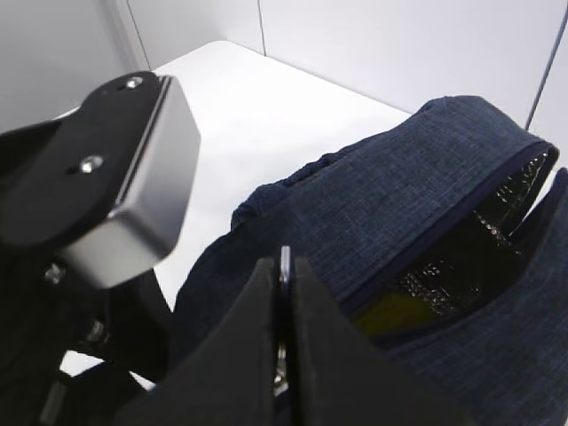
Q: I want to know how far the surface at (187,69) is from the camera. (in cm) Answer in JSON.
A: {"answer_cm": 71.4}
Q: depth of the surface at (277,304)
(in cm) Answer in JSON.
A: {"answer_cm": 9.8}
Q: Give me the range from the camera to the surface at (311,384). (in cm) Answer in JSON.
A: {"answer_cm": 6.6}
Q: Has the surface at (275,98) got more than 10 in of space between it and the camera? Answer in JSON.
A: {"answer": true}
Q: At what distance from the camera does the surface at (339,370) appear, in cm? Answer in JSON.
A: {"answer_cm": 7.0}
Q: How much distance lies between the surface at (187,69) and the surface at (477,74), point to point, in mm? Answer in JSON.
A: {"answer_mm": 449}
